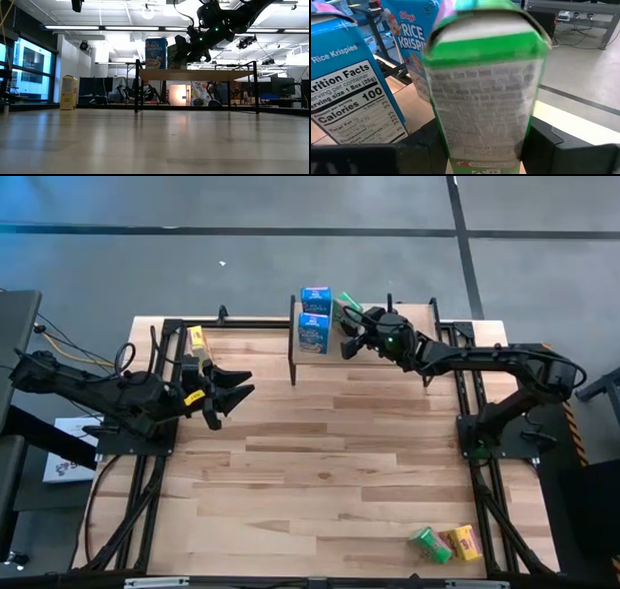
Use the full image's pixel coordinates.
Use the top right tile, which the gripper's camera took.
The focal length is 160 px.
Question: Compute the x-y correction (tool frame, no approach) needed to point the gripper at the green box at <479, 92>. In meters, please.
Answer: left 0.007, then up 0.034

